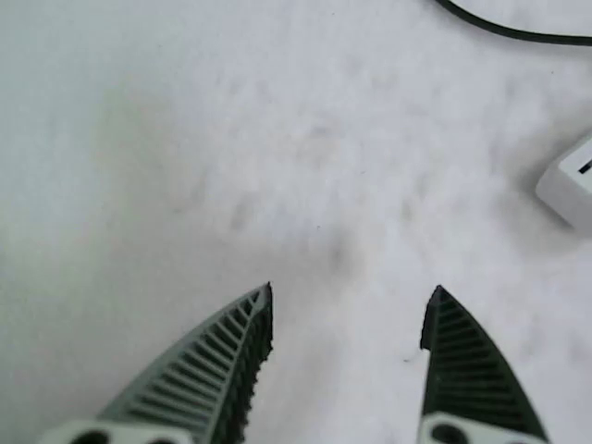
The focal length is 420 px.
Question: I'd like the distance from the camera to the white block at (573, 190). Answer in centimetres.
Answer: 13.2 centimetres.

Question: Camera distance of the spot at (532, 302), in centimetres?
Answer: 13.9 centimetres.

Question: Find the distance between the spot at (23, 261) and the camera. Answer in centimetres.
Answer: 16.8 centimetres.

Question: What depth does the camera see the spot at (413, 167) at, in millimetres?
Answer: 150 millimetres.

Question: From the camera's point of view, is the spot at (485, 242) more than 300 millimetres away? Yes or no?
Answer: No.

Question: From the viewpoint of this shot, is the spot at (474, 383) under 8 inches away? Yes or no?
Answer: Yes.

